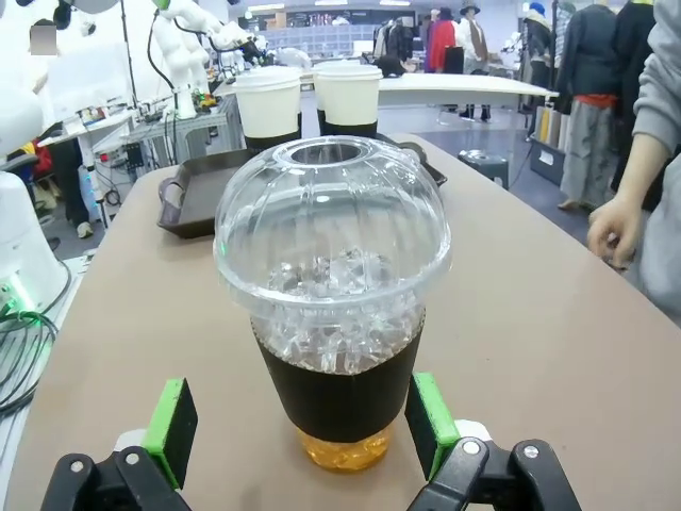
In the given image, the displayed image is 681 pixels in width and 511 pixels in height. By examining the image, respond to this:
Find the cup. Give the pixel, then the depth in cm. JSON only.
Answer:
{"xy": [333, 309], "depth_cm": 11.4}

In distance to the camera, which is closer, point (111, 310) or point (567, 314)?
point (567, 314)

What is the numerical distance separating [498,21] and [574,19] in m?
3.677

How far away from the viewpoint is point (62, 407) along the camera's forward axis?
0.238m

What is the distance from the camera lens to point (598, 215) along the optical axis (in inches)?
17.75

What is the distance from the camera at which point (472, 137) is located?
4.107m

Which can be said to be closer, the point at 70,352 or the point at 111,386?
the point at 111,386

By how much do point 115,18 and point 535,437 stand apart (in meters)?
2.753

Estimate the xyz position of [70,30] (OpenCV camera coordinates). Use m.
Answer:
(-1.694, -1.470, 1.650)

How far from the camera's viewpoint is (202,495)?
7.52 inches

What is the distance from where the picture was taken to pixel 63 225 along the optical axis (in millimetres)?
2752

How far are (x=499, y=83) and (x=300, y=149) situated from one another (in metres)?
2.276

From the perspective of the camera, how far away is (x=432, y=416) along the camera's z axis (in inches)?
4.02

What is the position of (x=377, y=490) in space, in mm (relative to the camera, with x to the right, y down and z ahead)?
(21, 129, 195)

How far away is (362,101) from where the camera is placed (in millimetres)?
487

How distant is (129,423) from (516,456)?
0.843 feet

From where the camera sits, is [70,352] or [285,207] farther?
[70,352]

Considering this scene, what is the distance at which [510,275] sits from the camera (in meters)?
0.362
